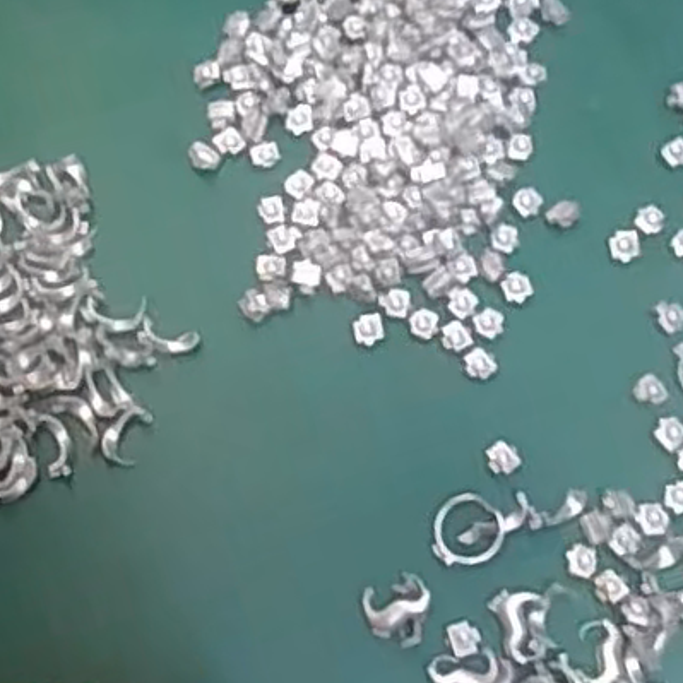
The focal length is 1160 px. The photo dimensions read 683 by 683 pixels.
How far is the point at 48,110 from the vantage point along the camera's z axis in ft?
1.25

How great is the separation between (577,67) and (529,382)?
0.363 feet

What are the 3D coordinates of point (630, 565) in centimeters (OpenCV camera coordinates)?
(8.4, 6.6, 34.4)

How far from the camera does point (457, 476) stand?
35.0 centimetres

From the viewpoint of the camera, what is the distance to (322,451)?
0.35 metres

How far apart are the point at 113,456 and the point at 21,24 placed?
0.507 ft

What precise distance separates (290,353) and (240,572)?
69 millimetres

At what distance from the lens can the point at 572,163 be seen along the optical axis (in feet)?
1.25

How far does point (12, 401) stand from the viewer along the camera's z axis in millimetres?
346

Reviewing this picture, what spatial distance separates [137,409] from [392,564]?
0.09 metres

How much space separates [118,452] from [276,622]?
6.9 centimetres

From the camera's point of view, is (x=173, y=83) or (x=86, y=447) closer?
(x=86, y=447)

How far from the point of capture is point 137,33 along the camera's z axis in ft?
1.28

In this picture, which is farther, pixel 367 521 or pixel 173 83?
pixel 173 83

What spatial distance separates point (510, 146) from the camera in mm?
381

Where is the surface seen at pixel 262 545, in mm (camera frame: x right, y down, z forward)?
(-23, 61, 344)

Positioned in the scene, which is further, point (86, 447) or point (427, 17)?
point (427, 17)

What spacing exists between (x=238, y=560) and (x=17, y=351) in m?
0.09

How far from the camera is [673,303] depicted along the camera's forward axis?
1.211ft

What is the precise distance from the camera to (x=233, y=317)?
36.0 cm

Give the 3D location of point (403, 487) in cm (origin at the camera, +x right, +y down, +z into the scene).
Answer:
(1.8, 4.4, 35.0)
